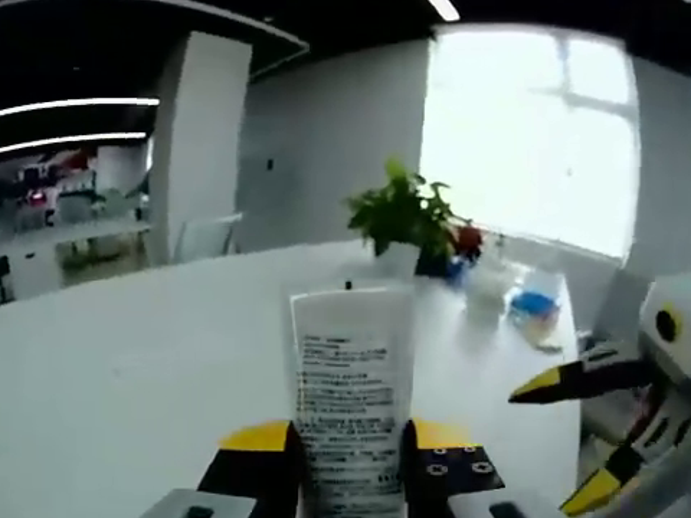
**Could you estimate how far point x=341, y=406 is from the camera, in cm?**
Approximately 10.6 centimetres.

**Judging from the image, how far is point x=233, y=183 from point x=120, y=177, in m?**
About 2.986 metres.

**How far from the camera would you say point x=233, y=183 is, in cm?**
It's 276.0 centimetres away.

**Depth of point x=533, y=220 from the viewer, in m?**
Roughly 1.904 metres from the viewpoint.

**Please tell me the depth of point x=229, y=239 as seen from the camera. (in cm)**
The camera is 138.6 centimetres from point x=229, y=239.

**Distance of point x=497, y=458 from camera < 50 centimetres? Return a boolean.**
True

